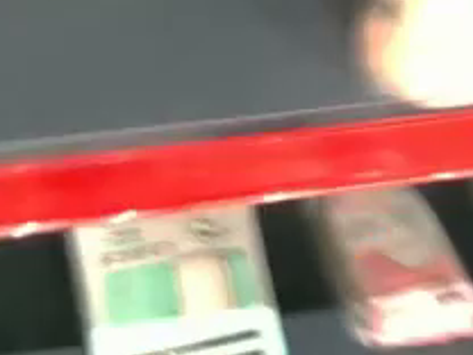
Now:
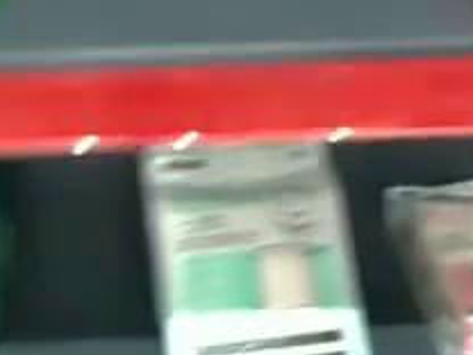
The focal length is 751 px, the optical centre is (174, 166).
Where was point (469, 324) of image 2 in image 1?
[379, 308]
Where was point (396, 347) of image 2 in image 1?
[313, 334]
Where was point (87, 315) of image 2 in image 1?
[16, 331]
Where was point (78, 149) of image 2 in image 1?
out of view
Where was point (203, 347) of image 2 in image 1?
out of view
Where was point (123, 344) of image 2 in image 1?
out of view
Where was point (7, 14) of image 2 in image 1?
out of view
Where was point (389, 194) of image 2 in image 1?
hidden
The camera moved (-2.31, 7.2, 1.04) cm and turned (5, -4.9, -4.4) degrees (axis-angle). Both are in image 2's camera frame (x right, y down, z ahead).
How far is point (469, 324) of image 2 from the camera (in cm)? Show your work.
Same point in image 1: (379, 308)
Lens distortion: small
With the camera's turn undone = (379, 308) rotated by (-5, 4.9, 4.4) degrees = (440, 401)
Parallax in y = 401 − 324 = 77 px
Pixels from centre = 401 − 166 = 235 px
Depth = (focal length × move down − pixels from centre × move ahead) ÷ parallax = (751 × 7.2 − 235 × 1.04) ÷ 77 = (5407.2 − 244.4) ÷ 77 = 5162.8 ÷ 77 = 67.0 cm
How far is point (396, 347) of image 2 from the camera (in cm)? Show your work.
Same point in image 1: (313, 334)
Lens distortion: small
With the camera's turn undone = (313, 334) rotated by (-5, 4.9, 4.4) degrees = (368, 422)
Parallax in y = 422 − 347 = 75 px
Pixels from centre = 422 − 166 = 256 px
Depth = (focal length × move down − pixels from centre × move ahead) ÷ parallax = (751 × 7.2 − 256 × 1.04) ÷ 75 = (5407.2 − 266.24) ÷ 75 = 5140.96 ÷ 75 = 68.5 cm
